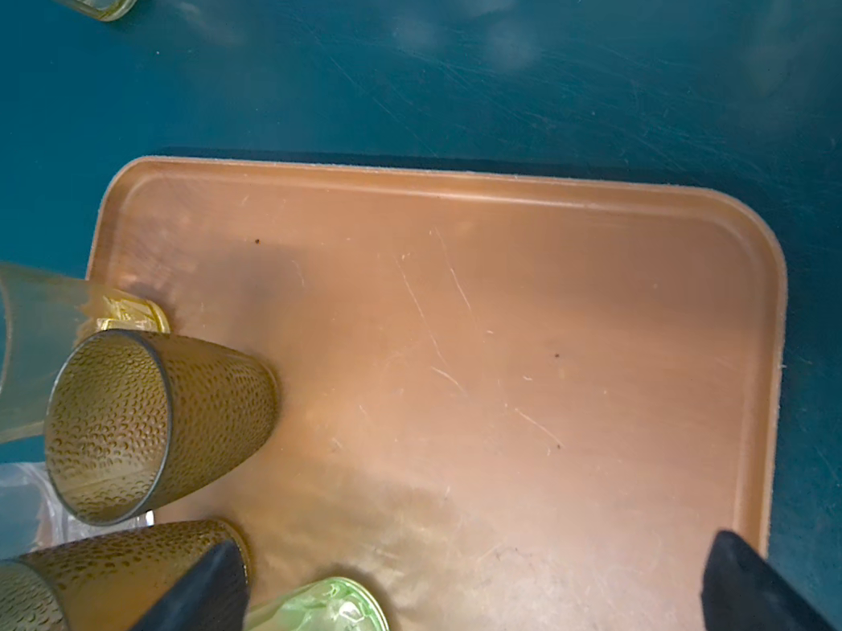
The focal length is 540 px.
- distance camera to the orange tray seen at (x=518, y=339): 25 cm.
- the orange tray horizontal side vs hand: Right.
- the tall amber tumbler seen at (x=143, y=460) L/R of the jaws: Left.
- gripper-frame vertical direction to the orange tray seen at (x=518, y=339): Down.
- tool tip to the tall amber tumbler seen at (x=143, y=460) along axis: 13 cm.
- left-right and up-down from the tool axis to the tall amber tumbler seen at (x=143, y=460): 15 cm to the left, 11 cm down.
